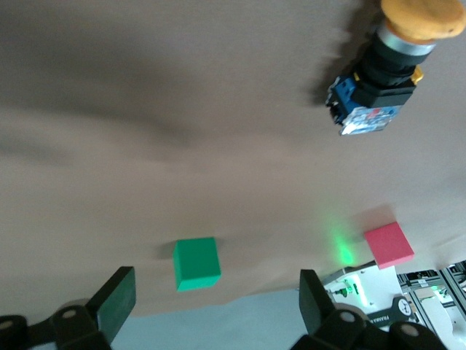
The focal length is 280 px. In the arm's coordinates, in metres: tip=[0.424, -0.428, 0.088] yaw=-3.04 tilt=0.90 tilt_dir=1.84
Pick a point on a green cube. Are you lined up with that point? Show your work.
Green cube: at (196, 262)
Where the gripper would land if lowered vertically: (194, 157)
Error right in the image ≈ -0.023 m
Error up in the image ≈ -0.167 m
Image right, in the arm's axes = (cos(yaw), sin(yaw)) = (cos(-3.04), sin(-3.04)) = (-0.995, -0.101)
Image up, in the arm's axes = (-sin(yaw), cos(yaw)) = (0.101, -0.995)
Move = error right · image right + error up · image up = -0.023 · (-0.995, -0.101) + (-0.167) · (0.101, -0.995) = (0.006, 0.168) m
New position = tip + move = (0.424, -0.428) + (0.006, 0.168) = (0.430, -0.260) m
Length of the move = √(0.006² + 0.168²) = 0.168 m
Lined up (within 0.02 m)? 0.168 ≥ 0.02, so no
